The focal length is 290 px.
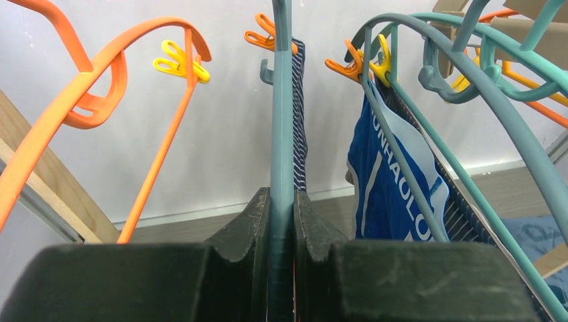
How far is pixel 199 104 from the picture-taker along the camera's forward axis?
47.7 centimetres

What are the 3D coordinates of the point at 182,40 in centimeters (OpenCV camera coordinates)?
(-14.2, -17.2, 40.4)

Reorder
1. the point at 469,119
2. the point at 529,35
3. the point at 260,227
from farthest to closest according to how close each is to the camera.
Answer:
the point at 469,119
the point at 529,35
the point at 260,227

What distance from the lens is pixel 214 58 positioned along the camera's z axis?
16.94 inches

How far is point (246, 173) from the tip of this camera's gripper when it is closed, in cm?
46.9

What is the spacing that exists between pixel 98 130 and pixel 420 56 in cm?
56.0

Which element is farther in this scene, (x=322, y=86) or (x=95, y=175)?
(x=95, y=175)

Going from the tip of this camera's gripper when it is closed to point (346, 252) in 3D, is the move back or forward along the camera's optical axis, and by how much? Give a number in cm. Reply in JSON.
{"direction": "back", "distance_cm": 11.4}

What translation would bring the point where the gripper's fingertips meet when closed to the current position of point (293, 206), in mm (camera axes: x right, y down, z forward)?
(7, 0, -29)

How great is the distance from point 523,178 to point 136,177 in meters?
0.909

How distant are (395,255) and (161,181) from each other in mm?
607

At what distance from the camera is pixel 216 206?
666 mm

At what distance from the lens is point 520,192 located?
692 mm

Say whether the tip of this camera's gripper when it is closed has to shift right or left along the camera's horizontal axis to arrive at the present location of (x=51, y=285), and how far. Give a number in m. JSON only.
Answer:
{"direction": "left", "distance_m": 0.023}

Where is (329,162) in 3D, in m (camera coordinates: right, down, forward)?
(0.101, -0.002, 0.636)

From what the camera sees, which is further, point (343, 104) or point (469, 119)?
point (469, 119)

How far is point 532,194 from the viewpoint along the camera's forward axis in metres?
0.690

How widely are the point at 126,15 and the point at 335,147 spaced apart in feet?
1.383

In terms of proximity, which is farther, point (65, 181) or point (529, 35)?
point (65, 181)

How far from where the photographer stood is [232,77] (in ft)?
1.496

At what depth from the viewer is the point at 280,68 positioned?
0.167m

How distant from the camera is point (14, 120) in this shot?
18.5 centimetres

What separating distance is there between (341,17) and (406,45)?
0.134 metres

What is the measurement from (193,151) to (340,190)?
35.2 centimetres

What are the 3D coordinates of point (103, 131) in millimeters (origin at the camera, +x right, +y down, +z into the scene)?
(-300, -53, 478)

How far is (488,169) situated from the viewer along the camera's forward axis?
0.744 m

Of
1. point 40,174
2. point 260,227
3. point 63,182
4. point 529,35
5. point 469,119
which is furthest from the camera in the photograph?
point 469,119
